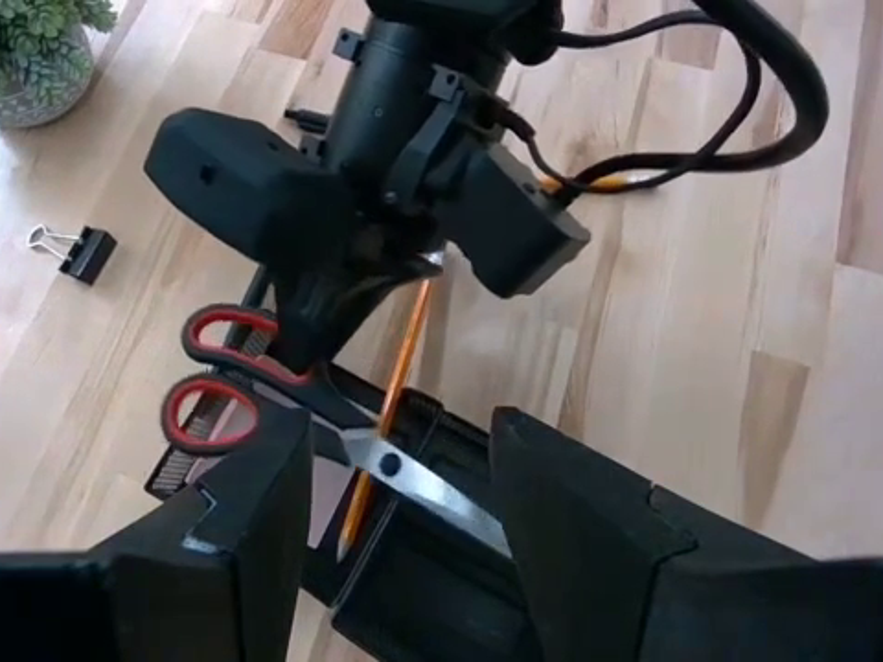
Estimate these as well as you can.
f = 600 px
Q1. L/R offset to the small black binder clip at 91,245 from the tips?
A1. left: 173 mm

Q2. To center the scissors on the gripper's axis, what sideways and vertical motion is required?
A2. left: 15 mm, then down: 87 mm

Q3. How much reach is still needed along the approach axis to get level with the small black binder clip at 91,245?
A3. ~258 mm

